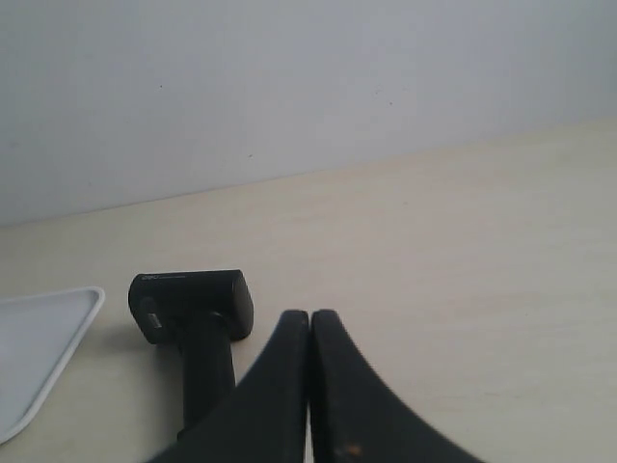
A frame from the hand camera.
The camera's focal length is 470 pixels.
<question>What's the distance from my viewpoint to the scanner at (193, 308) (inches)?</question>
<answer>15 in</answer>
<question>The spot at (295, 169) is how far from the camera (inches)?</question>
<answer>28 in</answer>
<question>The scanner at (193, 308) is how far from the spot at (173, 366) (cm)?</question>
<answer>6 cm</answer>
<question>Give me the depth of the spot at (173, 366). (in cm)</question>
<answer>41 cm</answer>
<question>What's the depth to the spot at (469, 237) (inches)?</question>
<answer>19 in</answer>
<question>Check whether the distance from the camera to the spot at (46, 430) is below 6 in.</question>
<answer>no</answer>
